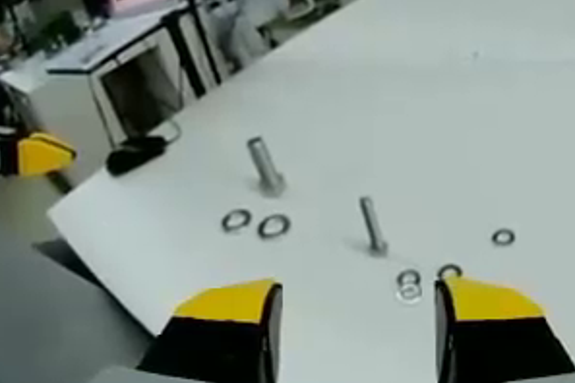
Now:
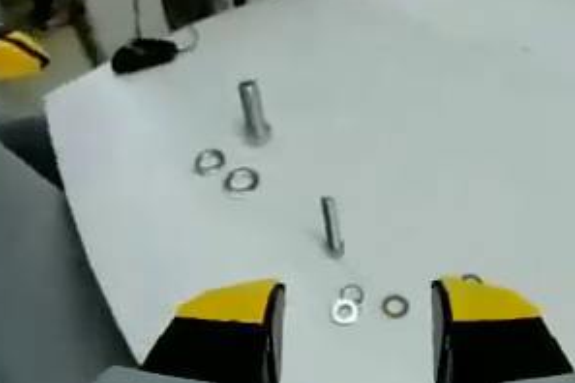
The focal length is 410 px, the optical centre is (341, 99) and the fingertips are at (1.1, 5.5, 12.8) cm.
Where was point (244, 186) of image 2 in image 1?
[278, 230]
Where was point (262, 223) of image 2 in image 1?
[304, 255]
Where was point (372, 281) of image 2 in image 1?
[424, 265]
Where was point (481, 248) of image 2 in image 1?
[509, 214]
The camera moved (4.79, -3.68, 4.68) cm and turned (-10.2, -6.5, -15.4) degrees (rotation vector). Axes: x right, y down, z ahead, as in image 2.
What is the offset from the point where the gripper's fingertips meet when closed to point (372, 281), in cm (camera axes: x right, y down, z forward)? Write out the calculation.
In image 1: (424, 265)
Lens distortion: significant, but it mostly cancels in the depth
Corrected for the turn = (424, 265) rotated by (10.2, 6.5, 15.4) degrees = (430, 210)
Parallax in y = 210 - 281 = -71 px
Pixels from centre = 210 - 99 = 111 px
Depth = (focal length * move down - pixels from centre * move ahead) / parallax = (410 * (-3.68) - 111 * 4.68) / (-71) = (-1508.8 - 519.48) / (-71) = -2028.28 / (-71) = 28.6 cm
Right of the camera: about 2.4 cm
Down from the camera: about 13.7 cm
From the fingertips = (right, down, depth) - fingertips = (2.4, 13.7, 28.6) - (1.1, 5.5, 12.8) = (1.3, 8.2, 15.8) cm
Would closing now pinch that exact spot? no
